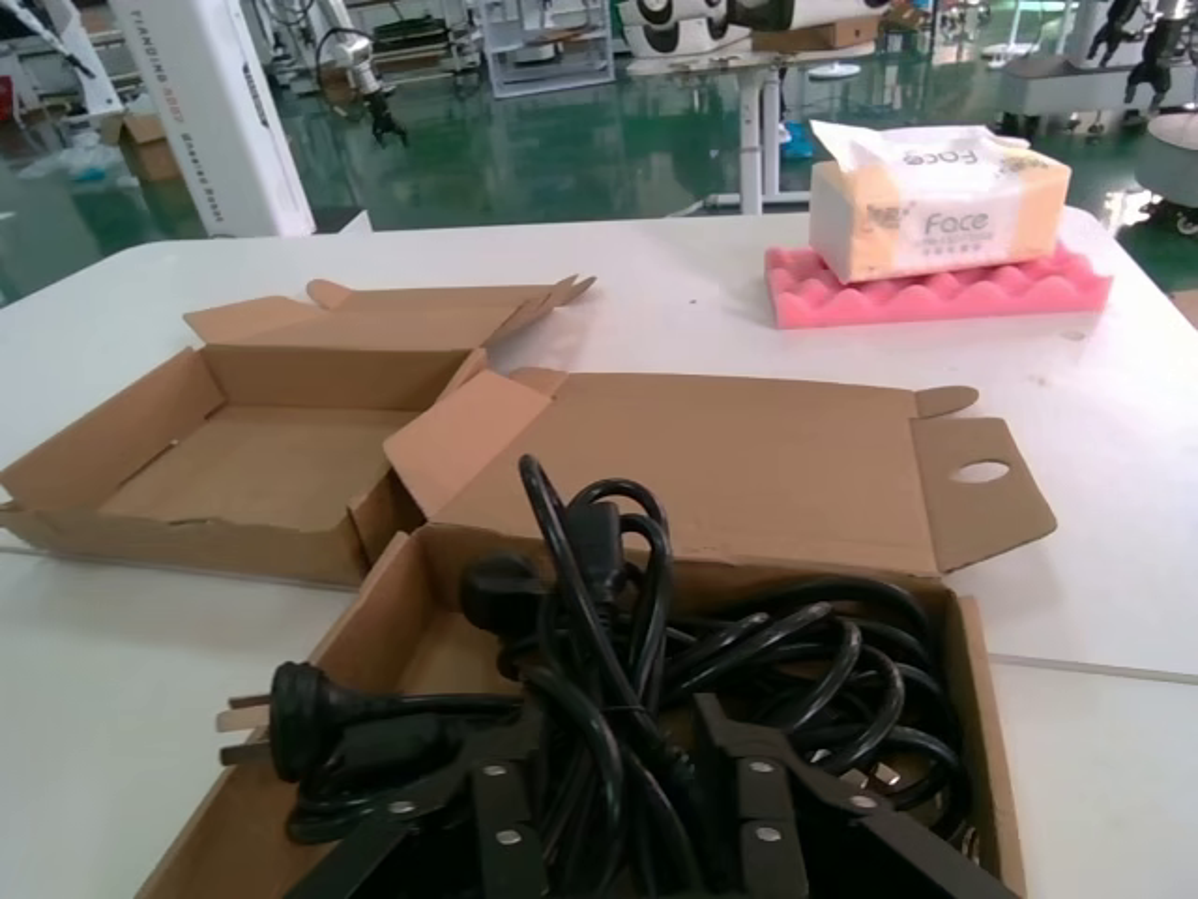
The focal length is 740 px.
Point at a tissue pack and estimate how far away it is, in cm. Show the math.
Location: (912, 201)
Edges: (811, 201), (1061, 207)
Size in the image = √((1061 - 811)² + (207 - 201)²) = 250 px
Physical size ≈ 17.0 cm
Distance from the camera = focal length × physical size / size in the image = 740 × 17.0 / 250 = 50.3 cm
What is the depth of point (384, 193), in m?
3.68
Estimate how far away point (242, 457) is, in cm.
50.1
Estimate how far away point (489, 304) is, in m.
0.65
